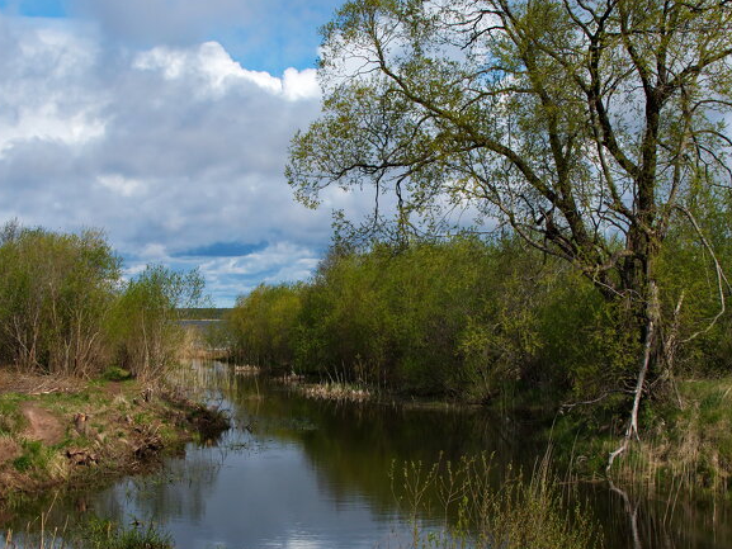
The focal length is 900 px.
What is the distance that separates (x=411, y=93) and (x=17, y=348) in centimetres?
2265

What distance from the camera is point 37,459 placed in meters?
18.8

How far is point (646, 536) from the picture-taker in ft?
48.3

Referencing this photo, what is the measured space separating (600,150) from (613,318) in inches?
167

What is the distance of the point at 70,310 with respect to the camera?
3382 cm

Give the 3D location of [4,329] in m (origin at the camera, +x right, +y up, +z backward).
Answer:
(-13.66, -2.05, -34.37)

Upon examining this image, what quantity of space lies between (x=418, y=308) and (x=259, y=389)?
1065 cm

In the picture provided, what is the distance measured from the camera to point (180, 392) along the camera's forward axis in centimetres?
3188

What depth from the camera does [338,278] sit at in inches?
1858

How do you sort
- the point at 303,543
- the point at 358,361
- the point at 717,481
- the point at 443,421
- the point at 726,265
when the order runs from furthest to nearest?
the point at 358,361
the point at 443,421
the point at 726,265
the point at 717,481
the point at 303,543

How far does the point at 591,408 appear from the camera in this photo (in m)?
22.3

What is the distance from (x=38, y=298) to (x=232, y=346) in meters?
30.2

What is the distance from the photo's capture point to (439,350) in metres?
37.4

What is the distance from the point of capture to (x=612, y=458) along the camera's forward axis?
1761 centimetres

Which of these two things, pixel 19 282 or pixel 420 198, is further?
pixel 19 282

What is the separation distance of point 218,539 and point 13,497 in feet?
16.4

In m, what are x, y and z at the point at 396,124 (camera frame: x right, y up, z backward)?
(0.64, 3.15, -18.91)

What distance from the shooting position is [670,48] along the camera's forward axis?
693 inches

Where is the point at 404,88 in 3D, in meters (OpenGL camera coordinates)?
(0.79, 3.89, -18.69)

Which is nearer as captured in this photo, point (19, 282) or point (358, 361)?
point (19, 282)

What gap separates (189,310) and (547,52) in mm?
21342

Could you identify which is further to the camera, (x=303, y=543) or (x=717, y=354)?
(x=717, y=354)

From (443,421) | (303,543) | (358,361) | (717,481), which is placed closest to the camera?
(303,543)
